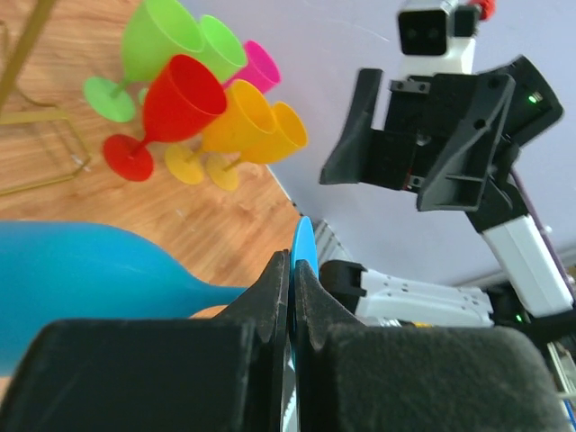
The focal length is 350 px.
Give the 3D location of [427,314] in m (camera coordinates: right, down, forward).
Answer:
(0.196, 0.139, 0.510)

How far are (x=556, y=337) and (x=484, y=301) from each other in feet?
0.305

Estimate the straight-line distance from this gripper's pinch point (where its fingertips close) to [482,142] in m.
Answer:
0.197

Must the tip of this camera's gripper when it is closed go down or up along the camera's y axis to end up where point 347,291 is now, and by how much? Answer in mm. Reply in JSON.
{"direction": "down", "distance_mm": 87}

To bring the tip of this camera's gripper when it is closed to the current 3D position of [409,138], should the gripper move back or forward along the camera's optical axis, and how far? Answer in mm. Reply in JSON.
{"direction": "forward", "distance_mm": 149}

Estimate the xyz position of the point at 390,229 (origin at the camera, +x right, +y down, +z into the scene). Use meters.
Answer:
(0.227, 0.023, 0.826)

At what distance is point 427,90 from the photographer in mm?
293

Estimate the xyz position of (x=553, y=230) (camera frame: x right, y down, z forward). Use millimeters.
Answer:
(532, 24, 709)

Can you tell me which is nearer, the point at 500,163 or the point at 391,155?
the point at 391,155

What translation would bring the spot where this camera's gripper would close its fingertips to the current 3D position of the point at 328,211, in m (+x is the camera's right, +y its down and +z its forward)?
(0.087, -0.038, 0.710)

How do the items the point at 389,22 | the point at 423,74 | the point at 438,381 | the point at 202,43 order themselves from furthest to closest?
1. the point at 389,22
2. the point at 202,43
3. the point at 423,74
4. the point at 438,381

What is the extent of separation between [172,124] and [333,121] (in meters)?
0.438

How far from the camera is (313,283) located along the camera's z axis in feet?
0.353

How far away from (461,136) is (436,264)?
64.2cm

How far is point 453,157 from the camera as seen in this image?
23.7 centimetres

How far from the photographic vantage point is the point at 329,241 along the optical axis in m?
0.857

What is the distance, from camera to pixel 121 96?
52.3 cm

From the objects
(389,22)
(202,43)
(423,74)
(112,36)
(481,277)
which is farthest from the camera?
(481,277)

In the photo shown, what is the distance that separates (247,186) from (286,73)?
0.270 metres

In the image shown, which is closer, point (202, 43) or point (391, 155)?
point (391, 155)

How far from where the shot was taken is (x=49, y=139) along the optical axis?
0.410 metres

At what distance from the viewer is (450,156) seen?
0.777ft

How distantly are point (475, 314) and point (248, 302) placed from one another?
1.641 ft

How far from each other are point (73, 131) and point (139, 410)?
503mm

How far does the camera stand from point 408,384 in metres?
0.031

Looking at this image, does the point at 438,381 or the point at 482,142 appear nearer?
the point at 438,381

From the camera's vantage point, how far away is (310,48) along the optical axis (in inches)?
28.14
